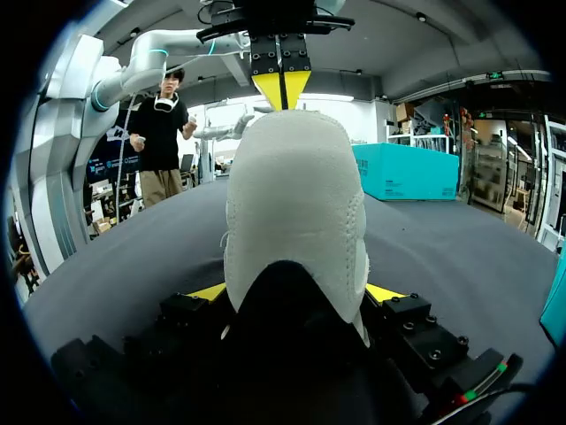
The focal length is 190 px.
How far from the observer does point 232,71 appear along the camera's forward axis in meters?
2.985

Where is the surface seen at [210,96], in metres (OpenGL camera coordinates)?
(-2.298, 3.236, -3.823)

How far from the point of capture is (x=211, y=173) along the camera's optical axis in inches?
84.22

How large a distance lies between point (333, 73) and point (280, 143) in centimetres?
541.4

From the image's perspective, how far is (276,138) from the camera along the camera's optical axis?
7.8 cm

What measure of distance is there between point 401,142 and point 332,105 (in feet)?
6.616

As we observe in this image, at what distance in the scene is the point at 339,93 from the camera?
399.5 centimetres

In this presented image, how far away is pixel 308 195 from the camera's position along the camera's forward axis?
73mm

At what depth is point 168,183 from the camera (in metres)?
1.147

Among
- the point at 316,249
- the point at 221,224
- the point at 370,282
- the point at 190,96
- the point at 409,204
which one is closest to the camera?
the point at 316,249

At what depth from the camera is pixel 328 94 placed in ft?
13.102

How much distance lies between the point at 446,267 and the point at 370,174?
13.73 inches

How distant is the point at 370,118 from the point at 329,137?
5425 millimetres

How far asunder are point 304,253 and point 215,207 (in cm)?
38.0

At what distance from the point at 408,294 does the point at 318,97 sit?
515.5 centimetres

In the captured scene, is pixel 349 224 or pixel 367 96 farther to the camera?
pixel 367 96

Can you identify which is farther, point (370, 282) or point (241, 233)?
point (370, 282)

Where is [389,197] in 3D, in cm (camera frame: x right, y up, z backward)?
(22.7, 4.9, -41.4)

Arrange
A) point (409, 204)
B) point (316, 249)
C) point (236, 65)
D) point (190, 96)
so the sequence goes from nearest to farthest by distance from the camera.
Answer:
point (316, 249)
point (409, 204)
point (236, 65)
point (190, 96)

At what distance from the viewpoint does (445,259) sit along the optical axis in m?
0.163

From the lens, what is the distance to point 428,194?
0.417m

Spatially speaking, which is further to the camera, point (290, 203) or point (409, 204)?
point (409, 204)

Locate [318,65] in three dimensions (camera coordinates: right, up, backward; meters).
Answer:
(0.555, 3.851, -3.503)
